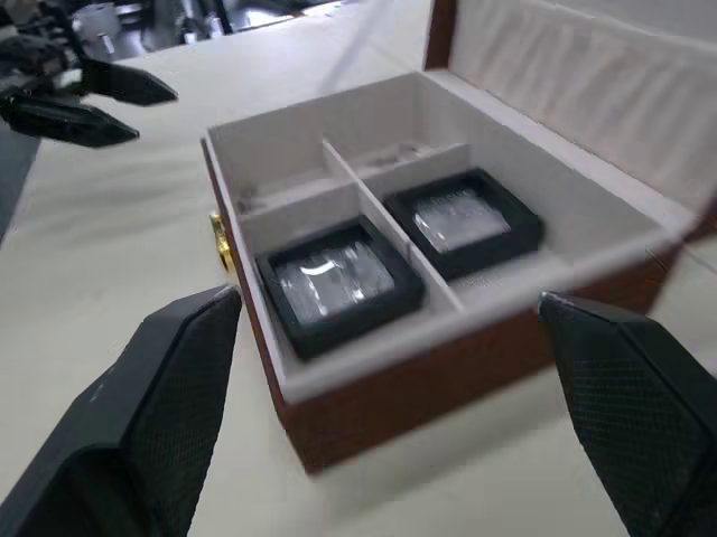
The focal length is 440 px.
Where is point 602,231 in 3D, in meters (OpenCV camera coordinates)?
(0.114, -0.017, 0.200)

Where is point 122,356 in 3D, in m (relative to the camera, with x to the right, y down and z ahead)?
(-0.036, 0.013, 0.067)

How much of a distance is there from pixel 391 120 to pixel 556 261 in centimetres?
15.9

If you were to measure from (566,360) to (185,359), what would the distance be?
0.075m

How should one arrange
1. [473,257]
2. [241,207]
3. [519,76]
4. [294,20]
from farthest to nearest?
[294,20] → [241,207] → [519,76] → [473,257]

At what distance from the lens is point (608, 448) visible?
0.077m

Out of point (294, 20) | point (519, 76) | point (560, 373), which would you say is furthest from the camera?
point (294, 20)

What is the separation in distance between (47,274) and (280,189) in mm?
173

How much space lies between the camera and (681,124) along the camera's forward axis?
7.18 inches

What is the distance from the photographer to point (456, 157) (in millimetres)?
283

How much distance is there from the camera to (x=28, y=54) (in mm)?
287

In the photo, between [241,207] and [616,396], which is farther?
[241,207]

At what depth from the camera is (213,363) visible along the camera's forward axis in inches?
3.21

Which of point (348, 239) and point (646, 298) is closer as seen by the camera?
point (646, 298)

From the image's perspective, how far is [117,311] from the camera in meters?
0.266

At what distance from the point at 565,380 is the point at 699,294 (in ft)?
0.589

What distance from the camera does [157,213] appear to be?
34.2cm

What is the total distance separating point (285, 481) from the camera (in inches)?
6.96

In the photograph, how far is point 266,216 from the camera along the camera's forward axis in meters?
0.255

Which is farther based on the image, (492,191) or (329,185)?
(329,185)

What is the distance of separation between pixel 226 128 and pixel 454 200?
0.511 ft

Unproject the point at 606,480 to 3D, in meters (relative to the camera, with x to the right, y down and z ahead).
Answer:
(0.045, 0.038, 0.078)

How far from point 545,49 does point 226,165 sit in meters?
0.210
